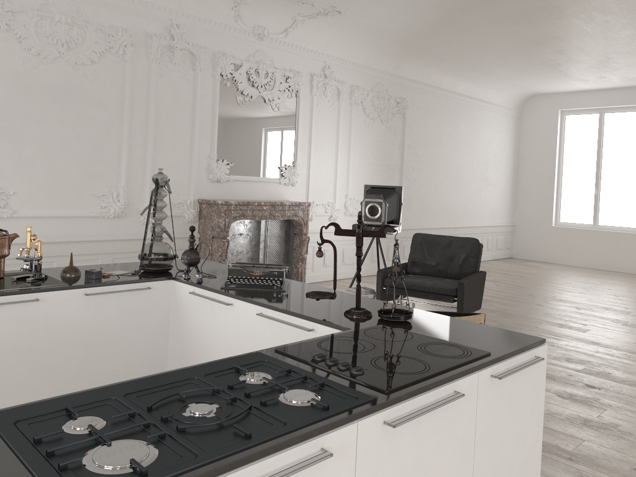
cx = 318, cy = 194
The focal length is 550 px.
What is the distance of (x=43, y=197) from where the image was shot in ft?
18.2

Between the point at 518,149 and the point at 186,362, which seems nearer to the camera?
the point at 186,362

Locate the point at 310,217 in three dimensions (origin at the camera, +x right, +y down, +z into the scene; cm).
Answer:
(-12, 34, 816)

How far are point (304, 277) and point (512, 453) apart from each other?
18.3 feet

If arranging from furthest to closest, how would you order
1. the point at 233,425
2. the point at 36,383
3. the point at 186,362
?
the point at 186,362
the point at 36,383
the point at 233,425

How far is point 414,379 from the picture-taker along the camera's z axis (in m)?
1.71

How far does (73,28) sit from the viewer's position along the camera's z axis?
569cm

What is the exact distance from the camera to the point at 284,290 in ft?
9.94

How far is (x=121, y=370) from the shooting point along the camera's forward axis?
313 centimetres

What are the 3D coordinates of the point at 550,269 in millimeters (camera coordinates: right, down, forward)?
(4726, 1530, 11155)

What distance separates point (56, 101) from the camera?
560 cm

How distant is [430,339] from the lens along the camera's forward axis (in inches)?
85.5

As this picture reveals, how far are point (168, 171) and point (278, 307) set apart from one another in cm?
428

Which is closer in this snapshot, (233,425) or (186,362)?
(233,425)

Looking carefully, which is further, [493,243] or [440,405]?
[493,243]

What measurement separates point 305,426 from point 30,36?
535cm

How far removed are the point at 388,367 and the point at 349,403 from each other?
1.14 ft

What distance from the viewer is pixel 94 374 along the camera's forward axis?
3.02 m

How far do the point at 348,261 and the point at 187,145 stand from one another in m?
3.44

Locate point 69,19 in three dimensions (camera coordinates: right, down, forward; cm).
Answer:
(-253, -179, 560)

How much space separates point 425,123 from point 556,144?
13.1 ft

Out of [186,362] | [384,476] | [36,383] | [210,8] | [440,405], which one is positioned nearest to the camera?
[384,476]

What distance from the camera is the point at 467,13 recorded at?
7.18 meters
